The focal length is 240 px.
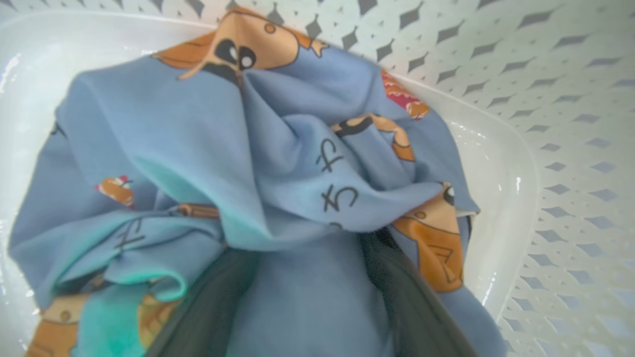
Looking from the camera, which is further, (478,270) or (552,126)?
(478,270)

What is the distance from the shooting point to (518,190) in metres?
0.101

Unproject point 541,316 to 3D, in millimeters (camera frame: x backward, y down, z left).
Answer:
(-96, 62, -96)

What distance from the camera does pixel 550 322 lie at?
0.094 metres

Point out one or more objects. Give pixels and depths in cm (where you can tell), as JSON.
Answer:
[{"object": "garments", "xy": [198, 148]}, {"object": "basket", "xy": [571, 124], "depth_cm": 7.4}]

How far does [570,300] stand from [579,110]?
7.5 centimetres

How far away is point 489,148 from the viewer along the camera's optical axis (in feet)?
0.327

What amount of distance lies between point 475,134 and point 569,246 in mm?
56

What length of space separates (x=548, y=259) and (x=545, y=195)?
0.089ft

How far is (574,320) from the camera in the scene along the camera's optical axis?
0.285 ft

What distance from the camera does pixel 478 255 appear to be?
0.368ft

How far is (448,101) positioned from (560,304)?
94 millimetres

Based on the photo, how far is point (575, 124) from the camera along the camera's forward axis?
73mm

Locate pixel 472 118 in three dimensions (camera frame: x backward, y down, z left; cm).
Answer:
(-9.4, -2.0, -6.2)

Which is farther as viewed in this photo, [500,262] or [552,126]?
[500,262]

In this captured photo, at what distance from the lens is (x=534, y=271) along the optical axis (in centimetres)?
10.0

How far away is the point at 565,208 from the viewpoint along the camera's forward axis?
8.9 cm
